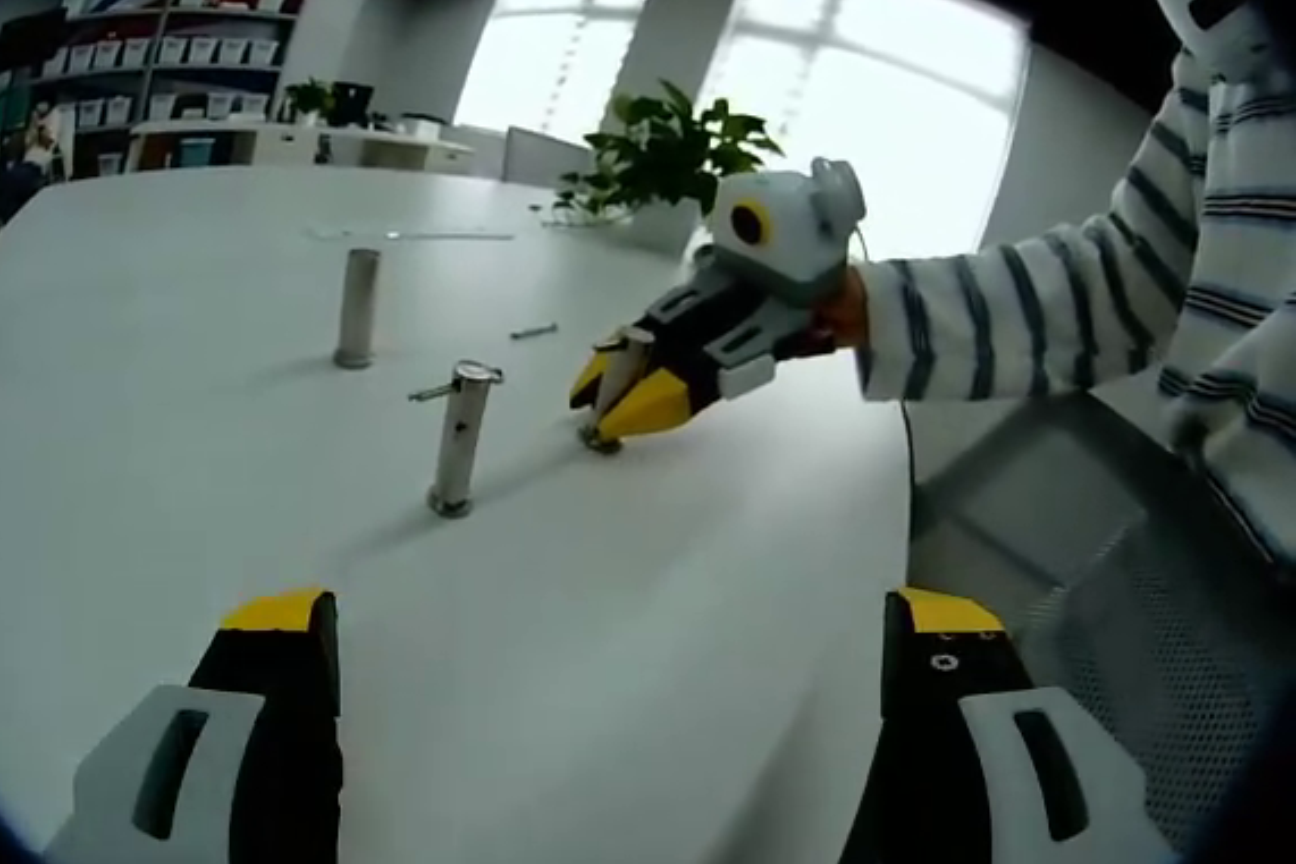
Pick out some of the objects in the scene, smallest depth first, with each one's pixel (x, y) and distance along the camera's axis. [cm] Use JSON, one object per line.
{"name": "metal pin", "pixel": [466, 393], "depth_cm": 15.6}
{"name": "green potted plant", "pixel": [666, 164], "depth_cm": 89.0}
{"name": "green potted plant", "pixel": [309, 100], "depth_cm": 226.8}
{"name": "white storage bin", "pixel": [262, 51], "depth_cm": 284.0}

